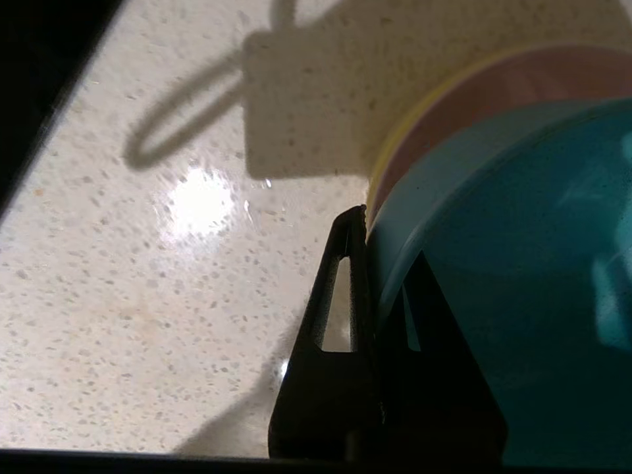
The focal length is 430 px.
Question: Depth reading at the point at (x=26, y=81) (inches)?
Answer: 6.4

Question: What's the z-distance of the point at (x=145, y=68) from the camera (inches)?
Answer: 6.6

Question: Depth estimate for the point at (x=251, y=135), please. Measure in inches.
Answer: 7.1

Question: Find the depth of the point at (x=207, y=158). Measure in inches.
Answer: 7.2

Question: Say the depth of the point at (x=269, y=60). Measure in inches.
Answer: 6.7

